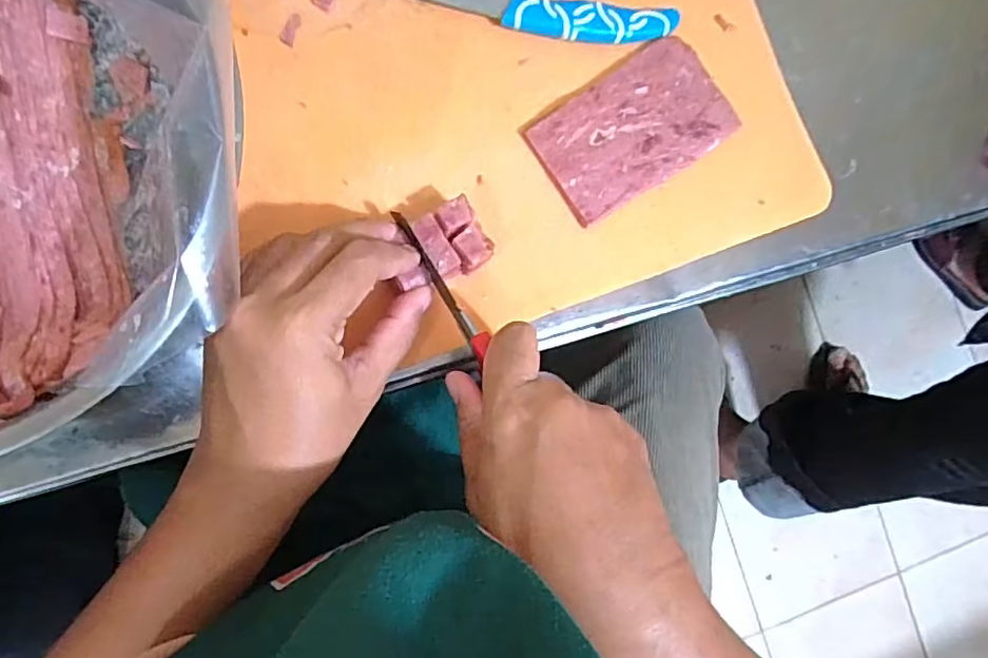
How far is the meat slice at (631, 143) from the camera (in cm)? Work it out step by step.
Edges: (551, 182), (710, 76)
Real size ≈ 10.4 cm
Apparent size = √((710 - 551)² + (182 - 76)²) = 191 px
Focal length ≈ 600 px
Distance = focal length × real size / apparent size = 600 × 10.4 / 191 = 32.7 cm
